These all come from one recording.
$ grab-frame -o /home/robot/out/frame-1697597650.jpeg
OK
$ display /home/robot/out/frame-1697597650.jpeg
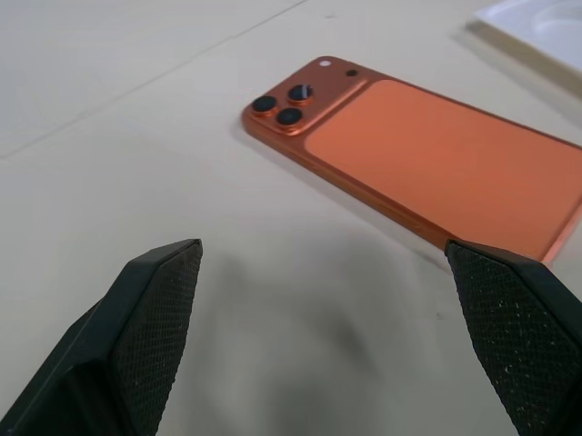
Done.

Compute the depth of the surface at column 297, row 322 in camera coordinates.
approximately 0.122 metres
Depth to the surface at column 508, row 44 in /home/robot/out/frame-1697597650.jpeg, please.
approximately 0.212 metres
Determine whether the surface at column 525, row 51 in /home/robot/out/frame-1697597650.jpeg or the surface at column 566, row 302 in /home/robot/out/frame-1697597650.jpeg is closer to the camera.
the surface at column 566, row 302 in /home/robot/out/frame-1697597650.jpeg
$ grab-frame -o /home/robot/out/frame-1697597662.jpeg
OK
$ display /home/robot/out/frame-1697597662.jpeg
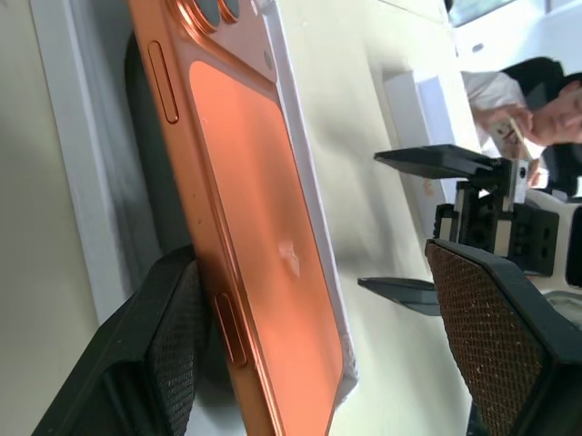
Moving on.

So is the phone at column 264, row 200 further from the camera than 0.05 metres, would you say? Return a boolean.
true
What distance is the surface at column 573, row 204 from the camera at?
approximately 0.187 metres
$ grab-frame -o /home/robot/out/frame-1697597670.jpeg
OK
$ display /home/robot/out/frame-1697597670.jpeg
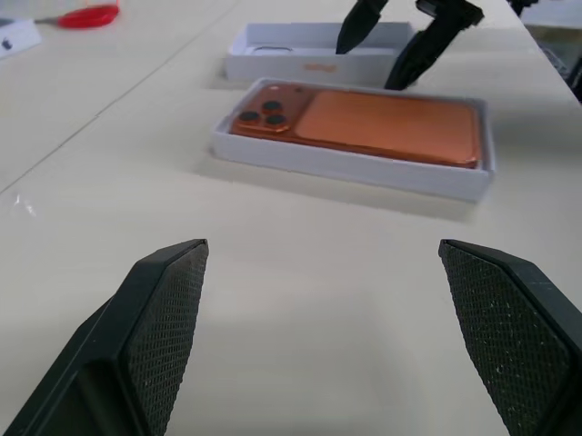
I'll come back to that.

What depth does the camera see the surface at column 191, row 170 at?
approximately 0.241 metres
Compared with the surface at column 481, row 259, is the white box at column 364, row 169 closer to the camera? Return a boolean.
false
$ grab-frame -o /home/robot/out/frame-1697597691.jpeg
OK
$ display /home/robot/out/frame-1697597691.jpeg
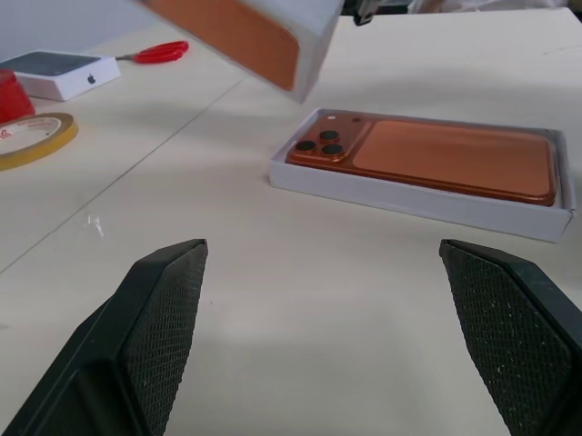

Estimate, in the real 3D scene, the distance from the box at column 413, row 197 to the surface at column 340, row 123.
approximately 0.094 metres
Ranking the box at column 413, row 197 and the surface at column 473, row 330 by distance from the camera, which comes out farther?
the box at column 413, row 197
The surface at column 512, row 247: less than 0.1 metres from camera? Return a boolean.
false
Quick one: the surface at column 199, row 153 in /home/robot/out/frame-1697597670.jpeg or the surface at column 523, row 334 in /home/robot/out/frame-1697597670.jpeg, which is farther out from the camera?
the surface at column 199, row 153 in /home/robot/out/frame-1697597670.jpeg
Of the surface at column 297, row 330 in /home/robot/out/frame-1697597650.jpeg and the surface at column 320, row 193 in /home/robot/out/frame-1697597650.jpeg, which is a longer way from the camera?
the surface at column 320, row 193 in /home/robot/out/frame-1697597650.jpeg
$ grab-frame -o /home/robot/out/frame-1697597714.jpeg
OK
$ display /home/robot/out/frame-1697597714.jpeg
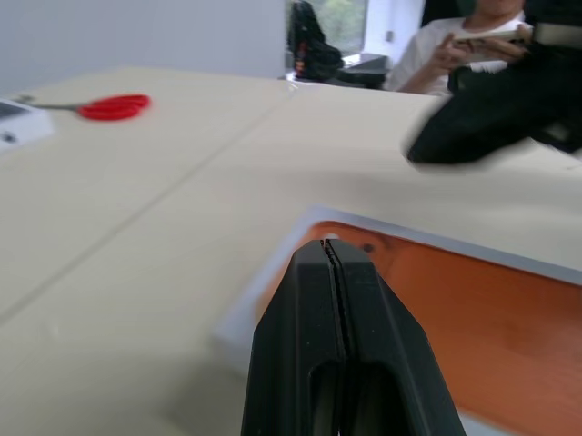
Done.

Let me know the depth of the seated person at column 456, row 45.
approximately 0.828 metres
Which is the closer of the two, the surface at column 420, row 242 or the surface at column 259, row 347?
the surface at column 259, row 347
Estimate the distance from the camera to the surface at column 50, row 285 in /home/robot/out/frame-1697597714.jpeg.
approximately 0.210 metres
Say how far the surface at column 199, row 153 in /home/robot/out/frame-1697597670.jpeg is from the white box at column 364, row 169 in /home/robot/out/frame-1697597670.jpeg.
approximately 0.118 metres
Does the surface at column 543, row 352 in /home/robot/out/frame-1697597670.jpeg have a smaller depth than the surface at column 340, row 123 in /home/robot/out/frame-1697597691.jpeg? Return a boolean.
true
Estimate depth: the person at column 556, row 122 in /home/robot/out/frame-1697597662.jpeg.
approximately 0.993 metres
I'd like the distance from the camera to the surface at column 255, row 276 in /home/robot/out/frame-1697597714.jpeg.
approximately 0.216 metres
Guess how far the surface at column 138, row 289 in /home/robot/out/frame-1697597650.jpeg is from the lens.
approximately 0.067 metres
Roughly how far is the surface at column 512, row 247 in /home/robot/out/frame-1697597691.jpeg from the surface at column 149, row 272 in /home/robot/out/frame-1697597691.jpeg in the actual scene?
approximately 0.181 metres
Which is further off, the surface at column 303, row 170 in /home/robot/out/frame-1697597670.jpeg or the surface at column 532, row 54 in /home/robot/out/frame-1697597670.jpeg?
the surface at column 532, row 54 in /home/robot/out/frame-1697597670.jpeg
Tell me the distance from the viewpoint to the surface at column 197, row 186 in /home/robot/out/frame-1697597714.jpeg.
approximately 0.315 metres
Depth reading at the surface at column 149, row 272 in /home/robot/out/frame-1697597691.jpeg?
approximately 0.072 metres
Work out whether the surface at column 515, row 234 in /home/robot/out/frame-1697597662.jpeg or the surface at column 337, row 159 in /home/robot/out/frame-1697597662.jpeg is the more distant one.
the surface at column 337, row 159 in /home/robot/out/frame-1697597662.jpeg
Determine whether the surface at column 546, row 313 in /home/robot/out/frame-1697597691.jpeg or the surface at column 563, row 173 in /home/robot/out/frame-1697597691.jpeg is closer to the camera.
the surface at column 546, row 313 in /home/robot/out/frame-1697597691.jpeg
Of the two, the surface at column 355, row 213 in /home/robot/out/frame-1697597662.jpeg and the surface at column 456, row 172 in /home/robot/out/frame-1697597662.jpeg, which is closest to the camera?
the surface at column 456, row 172 in /home/robot/out/frame-1697597662.jpeg
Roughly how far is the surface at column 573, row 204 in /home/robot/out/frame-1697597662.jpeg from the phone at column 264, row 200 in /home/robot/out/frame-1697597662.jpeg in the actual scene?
approximately 0.174 metres
